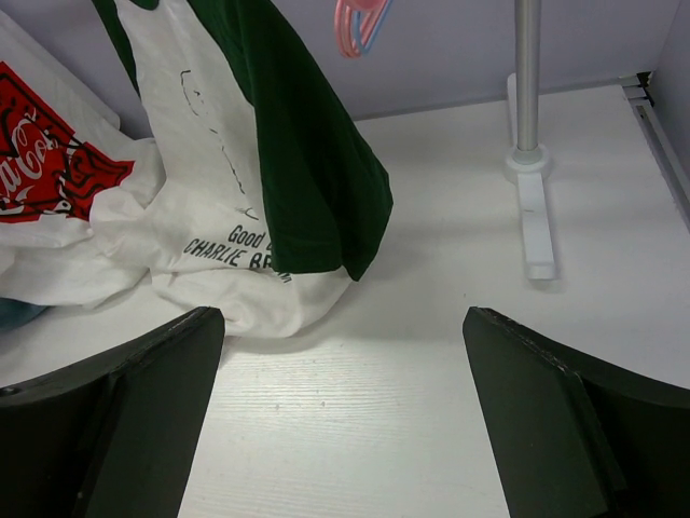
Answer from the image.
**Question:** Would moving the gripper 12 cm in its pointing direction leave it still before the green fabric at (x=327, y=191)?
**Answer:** yes

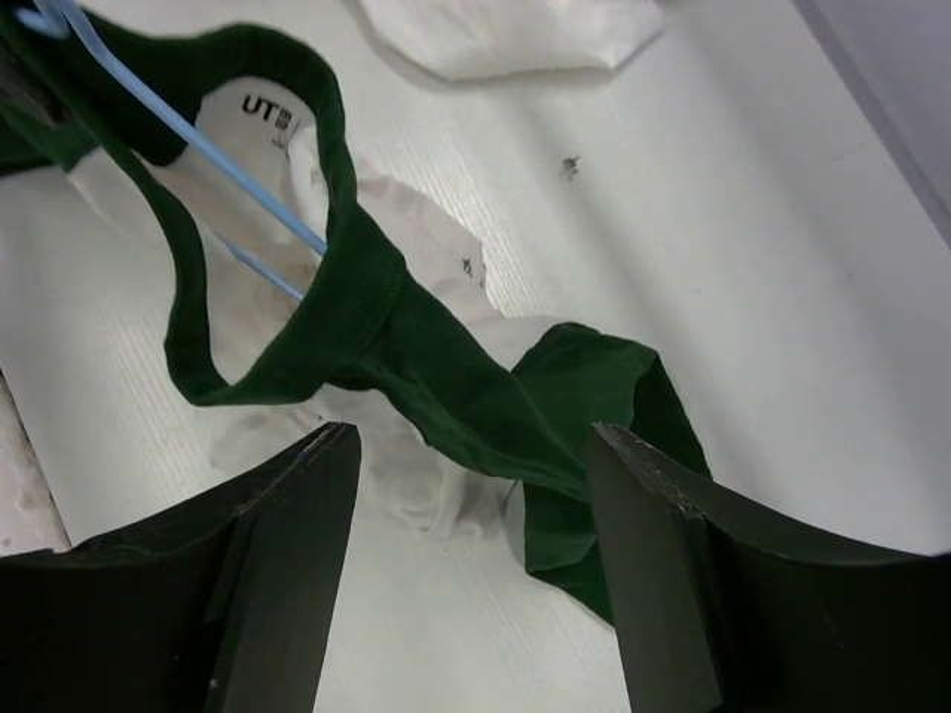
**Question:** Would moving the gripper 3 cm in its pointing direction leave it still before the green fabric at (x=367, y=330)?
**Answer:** yes

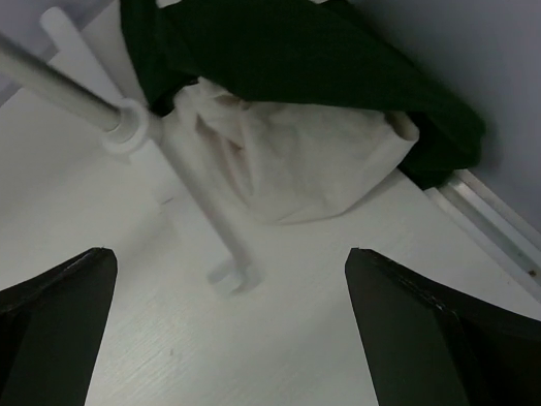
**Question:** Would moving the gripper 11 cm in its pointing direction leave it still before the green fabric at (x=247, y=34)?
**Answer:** yes

